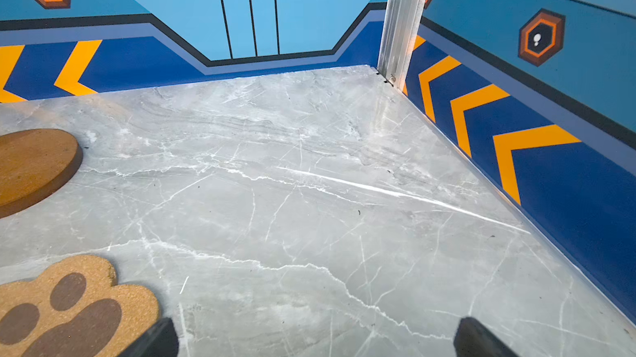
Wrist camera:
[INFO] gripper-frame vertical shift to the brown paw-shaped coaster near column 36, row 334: Down 6.3 centimeters.
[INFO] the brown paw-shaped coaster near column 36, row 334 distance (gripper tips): 18.1 centimeters.
